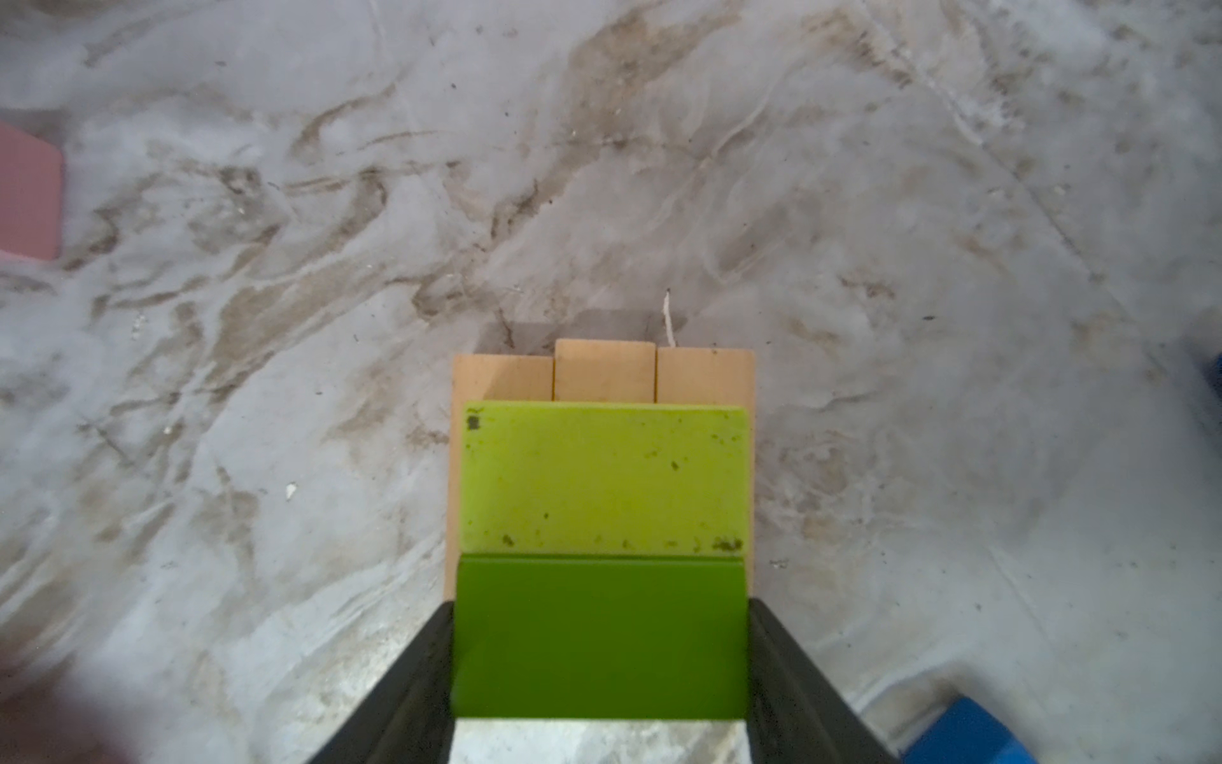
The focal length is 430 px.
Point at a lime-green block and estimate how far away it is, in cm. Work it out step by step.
Pixel: (583, 638)
Opposite edges: (454, 635), (746, 639)
Size in pixels = sqrt((746 - 454)**2 + (639 - 635)**2) = 292 px
Actual size ~ 5.9 cm
Depth = focal length * actual size / size in pixels = 430 * 5.9 / 292 = 8.7 cm
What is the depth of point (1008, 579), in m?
0.12
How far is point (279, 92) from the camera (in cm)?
12.0
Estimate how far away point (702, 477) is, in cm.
8.8
